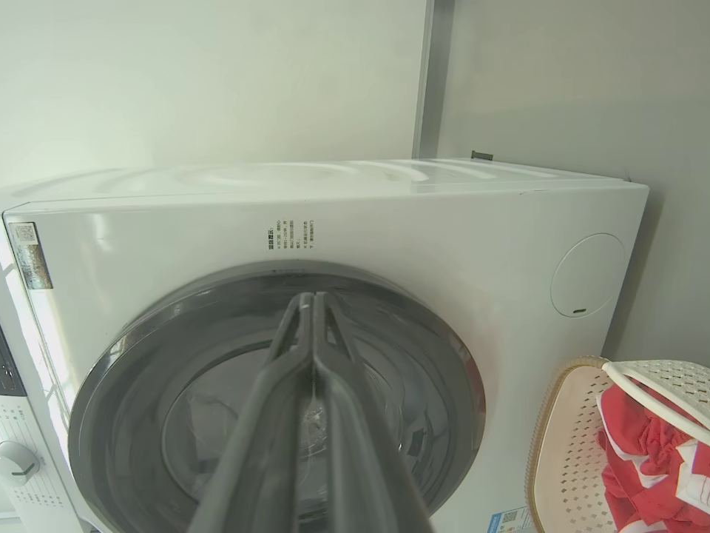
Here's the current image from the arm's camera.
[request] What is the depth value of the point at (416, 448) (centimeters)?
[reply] 47.0 centimeters
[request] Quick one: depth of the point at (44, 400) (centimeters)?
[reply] 40.3 centimeters
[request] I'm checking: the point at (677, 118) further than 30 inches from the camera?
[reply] No
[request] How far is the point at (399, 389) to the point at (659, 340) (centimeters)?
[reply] 34.2 centimeters
